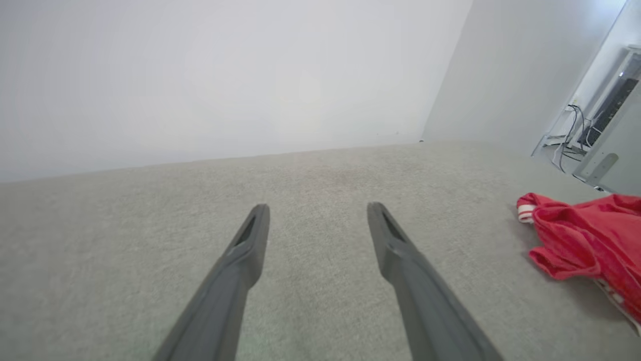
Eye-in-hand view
Where along the depth axis is the wall located at (x=201, y=75), counting from the camera? Report lengths in centimetres. Number only.
Answer: 40.7
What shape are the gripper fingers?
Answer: They are long and narrow, tapering toward blunt tips.
What's the depth to the spot at pixel (x=429, y=107)? Report lengths in centimetres. Number only.
Answer: 70.4
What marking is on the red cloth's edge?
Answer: white stripes
Estimate the distance that separates the wall located at (x=201, y=75) and the spot at pixel (x=396, y=80). Report lengths in centimetres. Number only.
Answer: 43.3
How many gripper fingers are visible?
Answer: two
